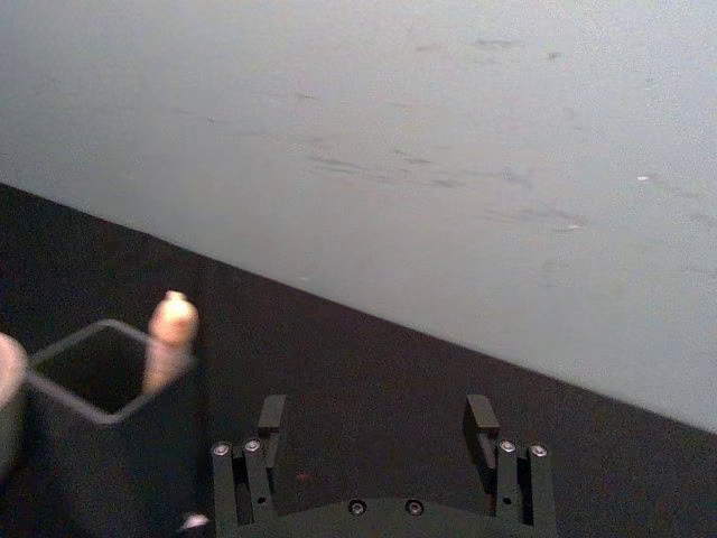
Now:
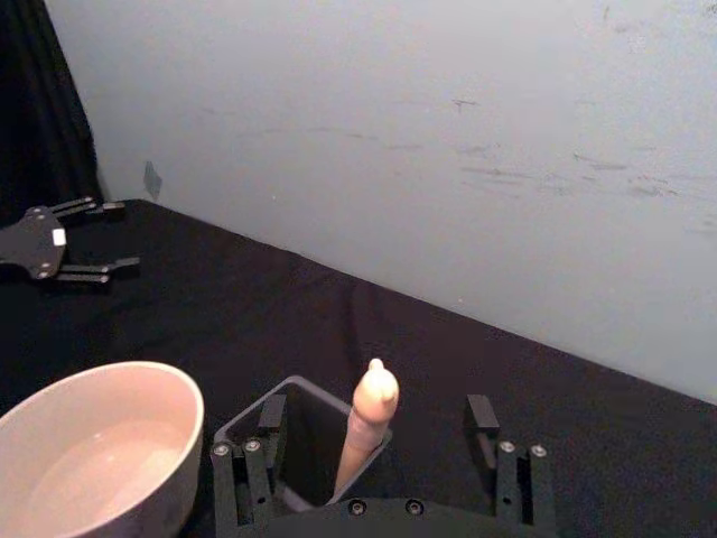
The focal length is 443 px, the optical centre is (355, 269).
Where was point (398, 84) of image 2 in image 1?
[246, 73]
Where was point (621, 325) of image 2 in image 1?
[432, 296]
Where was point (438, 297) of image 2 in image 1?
[286, 277]
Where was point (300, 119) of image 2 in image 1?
[153, 98]
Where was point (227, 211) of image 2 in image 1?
[75, 190]
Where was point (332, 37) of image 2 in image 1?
[184, 21]
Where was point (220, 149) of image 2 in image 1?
[66, 123]
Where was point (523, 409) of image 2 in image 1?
[348, 368]
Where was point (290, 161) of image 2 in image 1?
[143, 141]
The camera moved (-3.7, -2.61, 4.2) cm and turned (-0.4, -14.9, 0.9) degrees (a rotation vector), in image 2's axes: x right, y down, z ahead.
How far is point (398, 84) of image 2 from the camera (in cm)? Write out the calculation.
In image 1: (246, 73)
Lens distortion: small
With the camera's turn undone = (246, 73) rotated by (0.4, 14.9, -0.9) degrees = (360, 76)
Shift in x = 360 - 398 = -38 px
Pixels from centre = 360 - 355 = 5 px
Depth = (focal length × move right - pixels from centre × move ahead) / shift = (443 × (-3.7) - 5 × 4.2) / (-38) = (-1639.1 - 21) / (-38) = -1660.1 / (-38) = 43.7 cm
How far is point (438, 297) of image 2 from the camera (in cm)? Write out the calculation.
In image 1: (286, 277)
Lens distortion: small
With the camera's turn undone = (286, 277) rotated by (0.4, 14.9, -0.9) degrees = (402, 274)
Shift in x = 402 - 438 = -36 px
Pixels from centre = 402 - 355 = 47 px
Depth = (focal length × move right - pixels from centre × move ahead) / shift = (443 × (-3.7) - 47 × 4.2) / (-36) = (-1639.1 - 197.4) / (-36) = -1836.5 / (-36) = 51.0 cm
